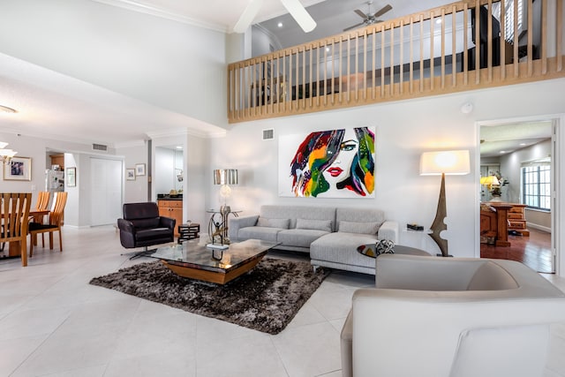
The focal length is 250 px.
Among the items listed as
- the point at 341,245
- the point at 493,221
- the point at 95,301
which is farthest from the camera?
the point at 493,221

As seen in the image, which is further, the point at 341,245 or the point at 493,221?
the point at 493,221

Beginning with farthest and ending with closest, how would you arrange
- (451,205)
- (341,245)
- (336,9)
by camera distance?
(336,9) > (451,205) > (341,245)

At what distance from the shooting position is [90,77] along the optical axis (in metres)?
3.08

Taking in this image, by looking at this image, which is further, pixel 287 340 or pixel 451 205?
pixel 451 205

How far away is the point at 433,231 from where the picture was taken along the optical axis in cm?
361

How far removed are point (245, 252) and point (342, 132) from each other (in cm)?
268

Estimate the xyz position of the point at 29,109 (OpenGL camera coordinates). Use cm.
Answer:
(-420, 132, -422)

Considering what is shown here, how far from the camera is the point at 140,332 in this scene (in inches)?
76.0

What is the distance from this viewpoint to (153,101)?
3.87 metres

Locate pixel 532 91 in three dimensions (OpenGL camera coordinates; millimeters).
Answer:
(3256, 1263, -3307)

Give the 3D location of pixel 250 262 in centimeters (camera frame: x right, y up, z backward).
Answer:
(-36, -84, -288)

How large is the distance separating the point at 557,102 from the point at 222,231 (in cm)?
456

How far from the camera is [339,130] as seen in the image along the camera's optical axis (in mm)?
4434

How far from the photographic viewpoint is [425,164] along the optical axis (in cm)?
347

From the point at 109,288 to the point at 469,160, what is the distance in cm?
461

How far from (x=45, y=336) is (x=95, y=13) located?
3.55 metres

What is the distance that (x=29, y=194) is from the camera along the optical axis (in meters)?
3.68

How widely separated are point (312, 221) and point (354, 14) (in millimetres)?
5165

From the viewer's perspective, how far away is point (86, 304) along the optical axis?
93.9 inches

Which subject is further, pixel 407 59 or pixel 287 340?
pixel 407 59

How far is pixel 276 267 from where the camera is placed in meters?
3.40

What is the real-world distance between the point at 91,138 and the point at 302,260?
6.55 metres
